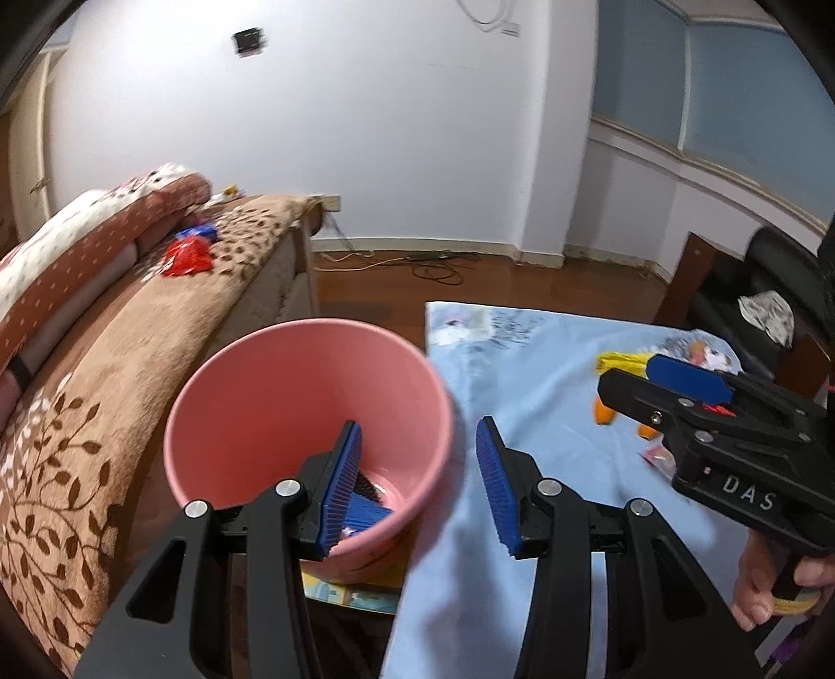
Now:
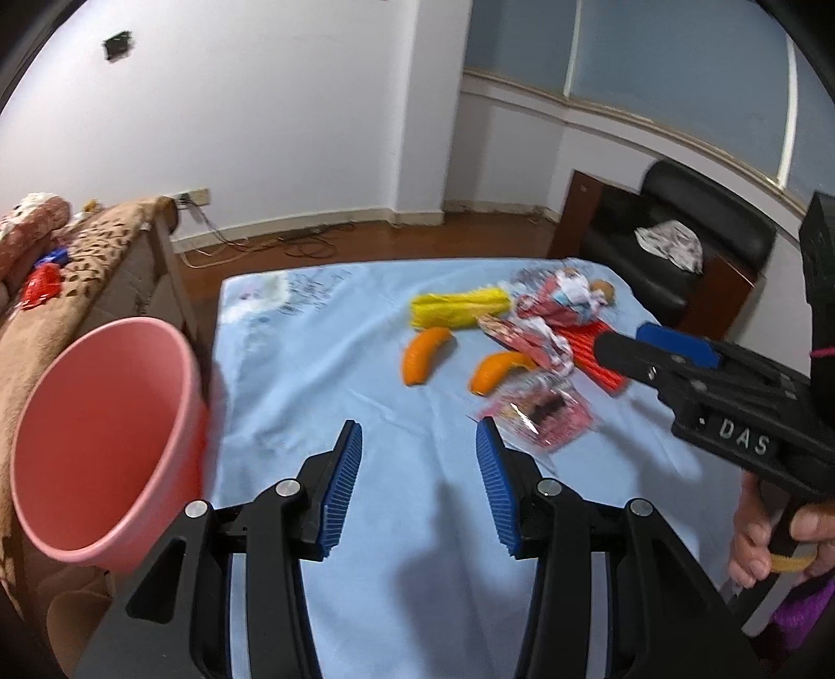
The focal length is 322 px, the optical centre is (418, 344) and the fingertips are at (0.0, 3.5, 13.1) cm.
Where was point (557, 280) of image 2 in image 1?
[705, 354]
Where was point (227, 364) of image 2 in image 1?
[453, 383]
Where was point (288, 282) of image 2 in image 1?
[491, 318]
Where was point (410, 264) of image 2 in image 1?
[588, 320]
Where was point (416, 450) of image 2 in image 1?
[608, 475]
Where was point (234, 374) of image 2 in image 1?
[465, 394]
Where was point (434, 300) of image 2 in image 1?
[617, 357]
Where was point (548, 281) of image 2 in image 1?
[695, 353]
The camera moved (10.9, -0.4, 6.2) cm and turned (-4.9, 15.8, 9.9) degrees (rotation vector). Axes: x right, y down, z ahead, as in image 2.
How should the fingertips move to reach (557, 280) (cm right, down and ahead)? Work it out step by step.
Match in image 1: (705, 354)
Lens distortion: too large to triangulate
Depth by eye ≈ 25.4 cm
Right of the camera ≈ 11.9 cm
Down from the camera ≈ -5.5 cm
Offset = (right, down, depth) - fingertips = (11.9, -5.5, 25.4) - (0.0, 3.5, 13.1) = (11.9, -9.0, 12.3) cm
Would closing now pinch that exact spot? no
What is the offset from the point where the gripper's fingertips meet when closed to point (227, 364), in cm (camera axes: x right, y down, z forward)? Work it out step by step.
Match in image 1: (453, 383)
Lens distortion: too large to triangulate
Depth by eye ≈ 22.5 cm
Right of the camera ≈ -15.4 cm
Down from the camera ≈ 1.6 cm
Offset = (right, down, depth) - fingertips = (-15.4, 1.6, 22.5) - (0.0, 3.5, 13.1) = (-15.4, -1.9, 9.4) cm
Would closing now pinch that exact spot? no
